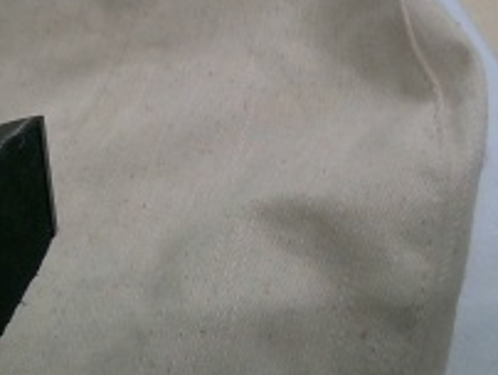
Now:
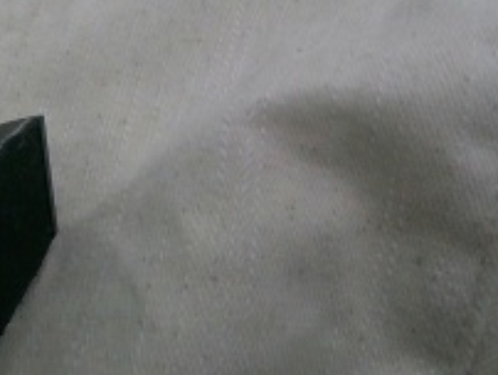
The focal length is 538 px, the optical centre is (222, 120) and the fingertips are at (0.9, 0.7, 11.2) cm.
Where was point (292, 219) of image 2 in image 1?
[267, 293]
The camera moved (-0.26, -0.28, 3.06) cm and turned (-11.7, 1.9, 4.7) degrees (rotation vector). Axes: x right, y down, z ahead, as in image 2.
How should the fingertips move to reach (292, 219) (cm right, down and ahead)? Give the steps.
Same point in image 1: (267, 293)
Lens distortion: small
Without the rotation = (267, 293) rotated by (11.7, -1.9, -4.7) degrees = (257, 174)
Disparity in y = 174 - 219 = -45 px
Pixels from centre = 174 - 120 = 54 px
Depth = (focal length * move down - pixels from centre * move ahead) / disparity = (538 * (-0.28) - 54 * 3.06) / (-45) = (-150.64 - 165.24) / (-45) = -315.88 / (-45) = 7.0 cm
Right of the camera = (x - centre x) * depth / focal length = (292 - 222) * 7.0 / 538 = 0.9 cm
Down from the camera = (y - centre y) * depth / focal length = (219 - 120) * 7.0 / 538 = 1.3 cm
Offset = (right, down, depth) - fingertips = (0.9, 1.3, 7.0) - (0.9, 0.7, 11.2) = (0.0, 0.6, -4.2) cm
Between the fingers? maybe
